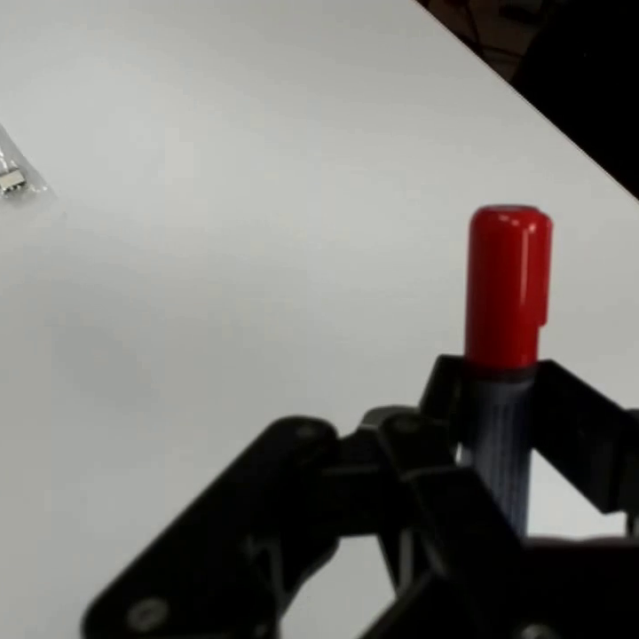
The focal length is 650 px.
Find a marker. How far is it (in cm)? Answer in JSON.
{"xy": [509, 229], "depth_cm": 14.8}
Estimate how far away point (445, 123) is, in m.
0.42
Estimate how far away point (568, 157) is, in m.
0.43
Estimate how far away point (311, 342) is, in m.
0.38
